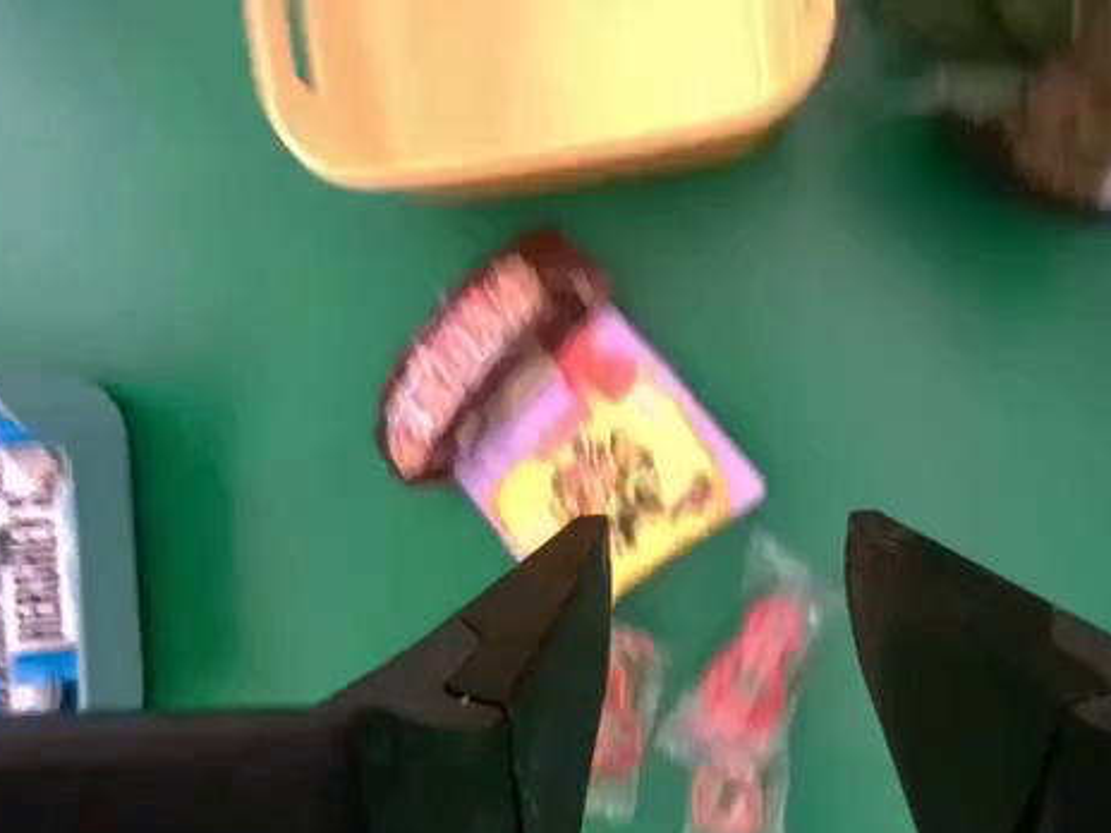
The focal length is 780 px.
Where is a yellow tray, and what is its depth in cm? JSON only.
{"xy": [470, 96], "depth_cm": 26.0}
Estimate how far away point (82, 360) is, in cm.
28.2
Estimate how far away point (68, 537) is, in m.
0.255
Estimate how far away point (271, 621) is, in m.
0.280
